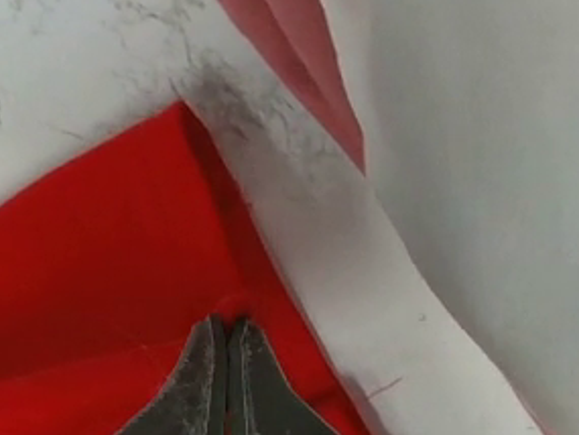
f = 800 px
the spot at pixel [488, 283] z distance from camera: 102 millimetres
the spot at pixel [468, 15] z distance from camera: 91 millimetres
the spot at pixel [372, 383] z distance from camera: 209 millimetres
the spot at pixel [338, 249] z distance from camera: 203 millimetres
